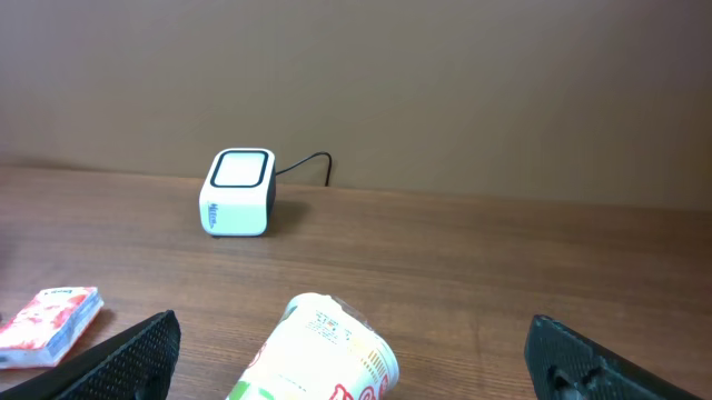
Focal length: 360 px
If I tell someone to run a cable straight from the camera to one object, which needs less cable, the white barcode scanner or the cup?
The cup

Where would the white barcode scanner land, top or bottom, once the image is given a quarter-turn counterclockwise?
Bottom

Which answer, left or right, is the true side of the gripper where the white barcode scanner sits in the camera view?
Left

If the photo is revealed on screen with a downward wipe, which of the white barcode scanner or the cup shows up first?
The white barcode scanner

